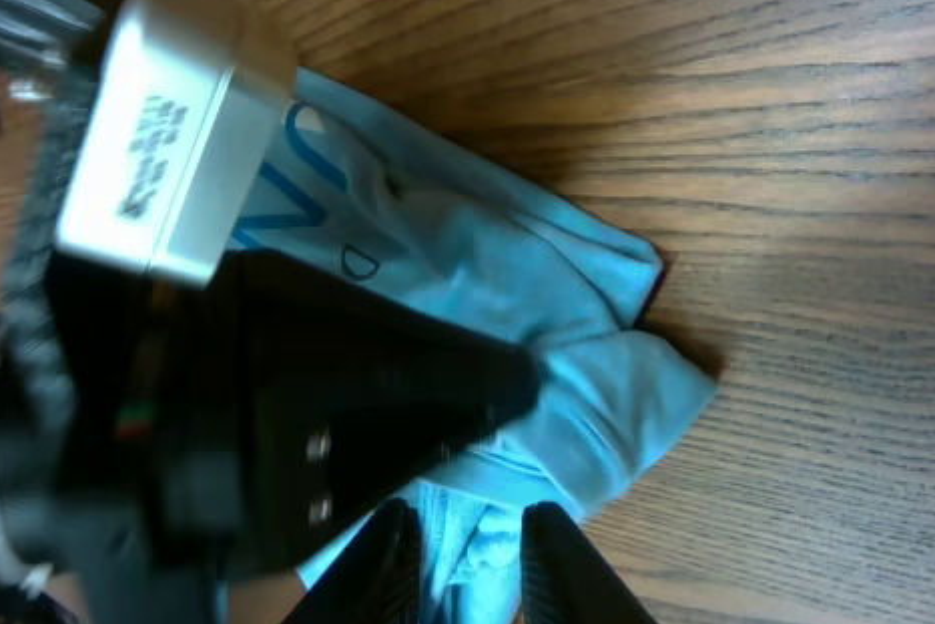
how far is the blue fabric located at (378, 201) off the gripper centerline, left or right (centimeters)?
left by 3.2
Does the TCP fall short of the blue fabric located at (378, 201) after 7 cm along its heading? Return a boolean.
True
